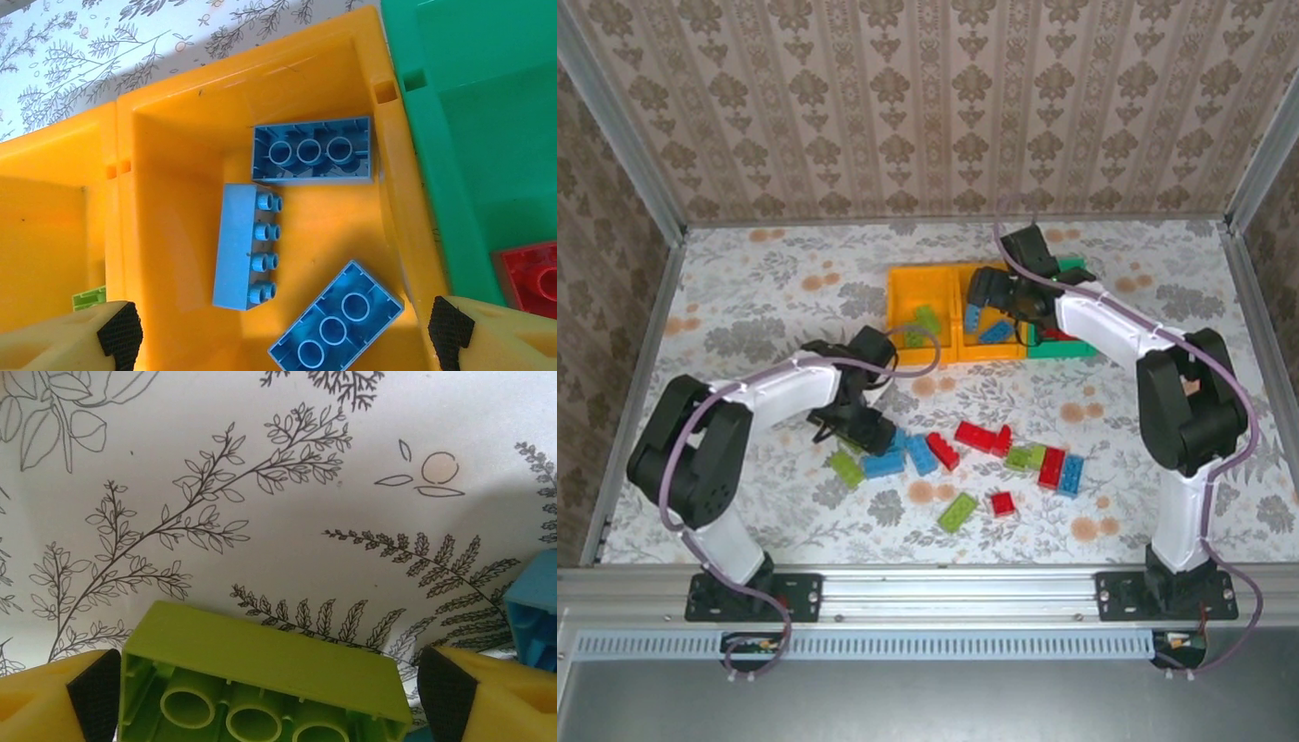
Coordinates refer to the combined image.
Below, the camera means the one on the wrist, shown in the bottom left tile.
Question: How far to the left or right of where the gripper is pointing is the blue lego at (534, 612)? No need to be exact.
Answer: 5 cm to the right

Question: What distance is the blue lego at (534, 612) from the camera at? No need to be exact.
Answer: 7 cm

